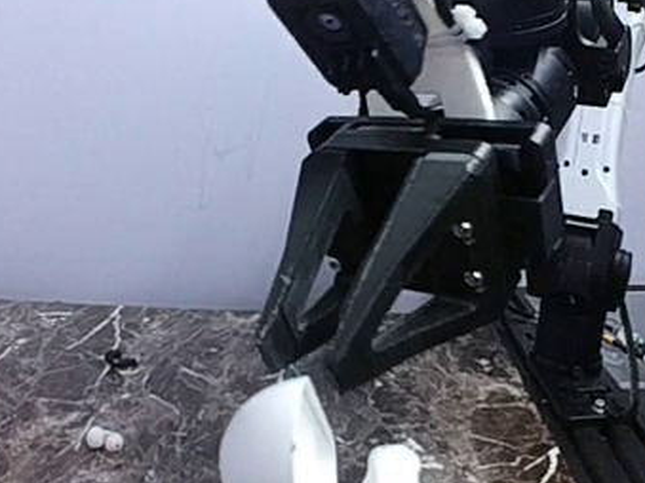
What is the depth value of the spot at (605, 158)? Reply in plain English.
The spot at (605, 158) is at a depth of 49.3 centimetres.
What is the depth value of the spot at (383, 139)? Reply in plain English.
The spot at (383, 139) is at a depth of 22.9 centimetres.
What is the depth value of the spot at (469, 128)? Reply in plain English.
The spot at (469, 128) is at a depth of 22.1 centimetres.
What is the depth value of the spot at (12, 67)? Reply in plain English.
The spot at (12, 67) is at a depth of 71.6 centimetres.
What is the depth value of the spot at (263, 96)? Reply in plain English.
The spot at (263, 96) is at a depth of 72.0 centimetres.
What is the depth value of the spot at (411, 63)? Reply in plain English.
The spot at (411, 63) is at a depth of 19.5 centimetres.
